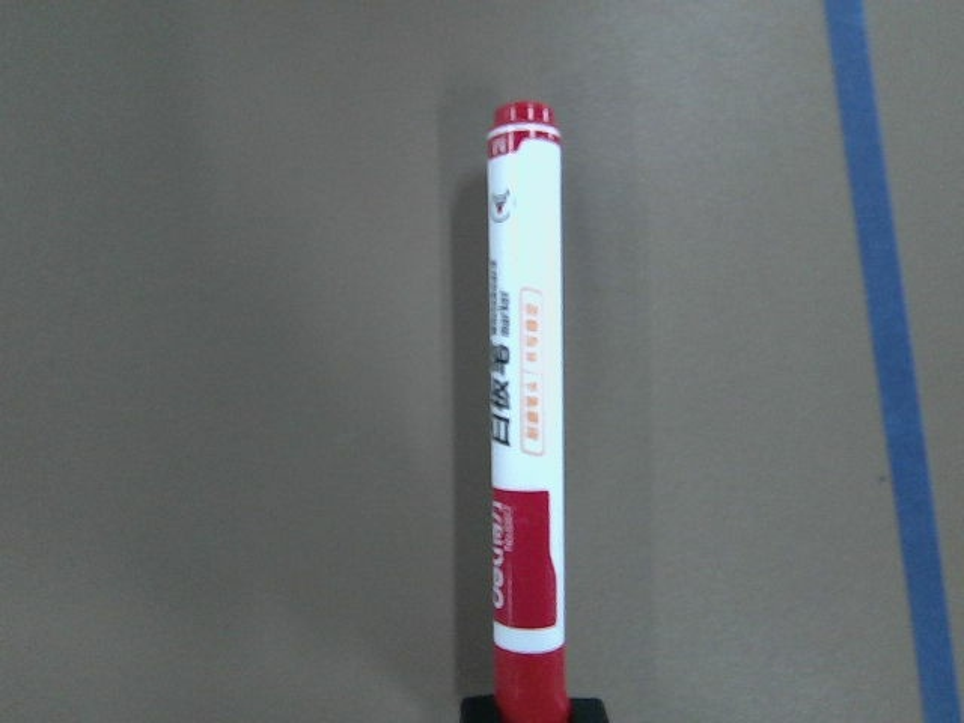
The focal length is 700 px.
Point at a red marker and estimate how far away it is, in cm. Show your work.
Location: (523, 139)
Edge pixels: (491, 412), (562, 411)
Apparent size = √((562 − 491)² + (412 − 411)²) = 71 px
Actual size ≈ 1.3 cm
Depth = focal length × actual size ÷ apparent size = 700 × 1.3 ÷ 71 = 12.8 cm
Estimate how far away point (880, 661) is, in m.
0.168
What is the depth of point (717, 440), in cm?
16.7
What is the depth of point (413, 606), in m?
0.164
